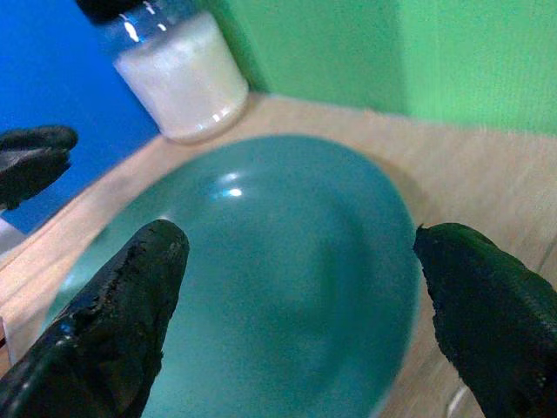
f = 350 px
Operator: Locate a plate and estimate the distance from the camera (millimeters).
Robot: x=287, y=261, 212 millimetres
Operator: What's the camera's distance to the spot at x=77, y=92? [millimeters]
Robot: Roughly 375 millimetres from the viewpoint.
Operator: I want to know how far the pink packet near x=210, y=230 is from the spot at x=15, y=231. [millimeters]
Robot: I don't see any pink packet in this image.
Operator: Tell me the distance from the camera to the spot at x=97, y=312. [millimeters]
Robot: The spot at x=97, y=312 sits about 62 millimetres away.
